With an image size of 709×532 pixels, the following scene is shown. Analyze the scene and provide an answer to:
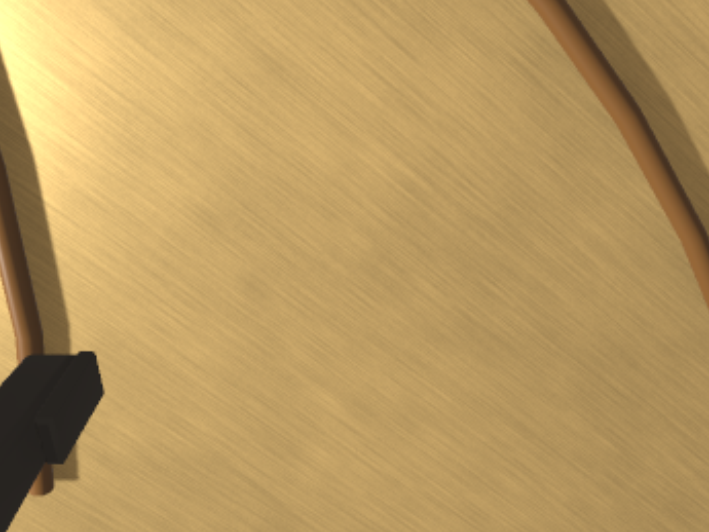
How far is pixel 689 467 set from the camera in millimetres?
203

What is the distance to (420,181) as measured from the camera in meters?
0.18

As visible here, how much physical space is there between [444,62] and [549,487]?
0.369 ft

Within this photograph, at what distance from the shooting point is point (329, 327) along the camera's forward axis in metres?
0.20

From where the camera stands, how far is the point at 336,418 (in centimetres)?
20.8

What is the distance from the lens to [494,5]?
0.16m

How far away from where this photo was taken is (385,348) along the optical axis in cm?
19.7

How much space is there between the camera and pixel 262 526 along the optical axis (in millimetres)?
226

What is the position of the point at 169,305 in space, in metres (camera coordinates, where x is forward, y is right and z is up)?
(0.198, -0.043, -0.009)

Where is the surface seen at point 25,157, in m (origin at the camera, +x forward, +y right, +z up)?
(0.185, -0.071, 0.024)

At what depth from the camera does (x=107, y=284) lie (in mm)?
197

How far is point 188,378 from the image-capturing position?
0.21 m

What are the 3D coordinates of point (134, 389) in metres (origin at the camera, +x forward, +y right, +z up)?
(0.210, -0.053, -0.030)
